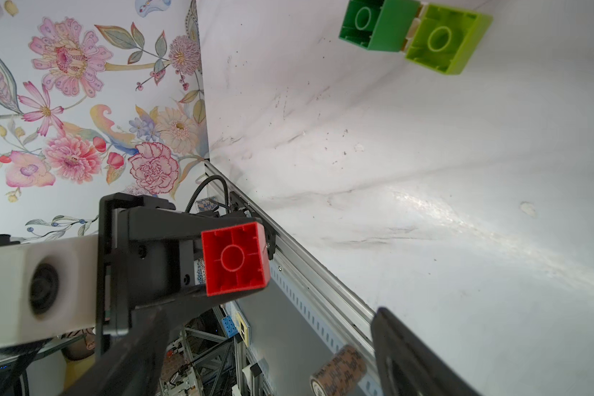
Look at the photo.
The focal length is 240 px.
- 7.3 cm: is the lime green brick at (452, 28) wider than that?
A: Yes B: No
- B
- How far away does the lime green brick at (452, 28) sit from the point where this was shot?
A: 14.8 cm B: 29.9 cm C: 3.6 cm D: 7.3 cm
- A
